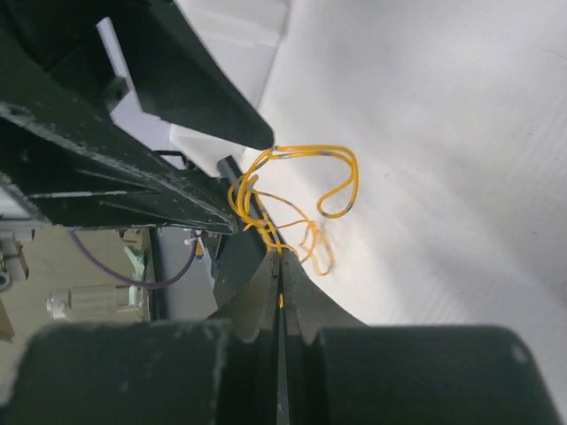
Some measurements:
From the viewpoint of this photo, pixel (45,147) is 128 mm away.
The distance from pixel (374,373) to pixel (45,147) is 144 mm.
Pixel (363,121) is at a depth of 201 mm.
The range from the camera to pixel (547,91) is 119 mm.
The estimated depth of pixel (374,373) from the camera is 31 mm.
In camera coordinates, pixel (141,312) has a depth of 830 mm.
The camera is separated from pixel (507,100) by 131 mm.
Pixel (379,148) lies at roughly 190 mm from the camera.
